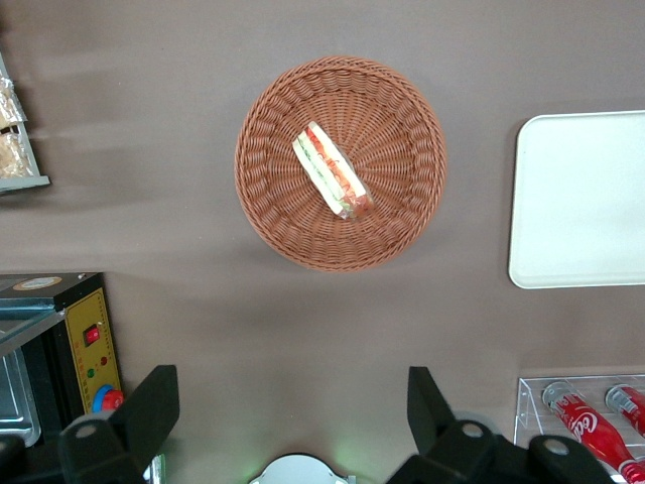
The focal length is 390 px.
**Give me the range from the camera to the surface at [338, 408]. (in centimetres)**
The estimated depth of the surface at [338, 408] from the camera is 69.4 centimeters.

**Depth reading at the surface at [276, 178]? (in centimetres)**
Looking through the camera, the surface at [276, 178] is about 58.9 centimeters away.

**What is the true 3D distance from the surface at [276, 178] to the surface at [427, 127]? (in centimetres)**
As the crow flies, the surface at [276, 178] to the surface at [427, 127] is 22.8 centimeters.

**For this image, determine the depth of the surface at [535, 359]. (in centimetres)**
The surface at [535, 359] lies at roughly 66.2 centimeters from the camera.

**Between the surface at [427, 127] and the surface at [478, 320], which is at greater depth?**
For the surface at [427, 127] versus the surface at [478, 320], the deeper object is the surface at [478, 320].

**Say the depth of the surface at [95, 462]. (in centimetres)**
The depth at the surface at [95, 462] is 9.1 centimeters.

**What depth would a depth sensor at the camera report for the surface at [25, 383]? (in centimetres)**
Relative to the camera, the surface at [25, 383] sits at a depth of 55.5 centimeters.

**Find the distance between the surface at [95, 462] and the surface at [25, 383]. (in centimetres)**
Taking depth into account, the surface at [95, 462] and the surface at [25, 383] are 61.2 centimeters apart.

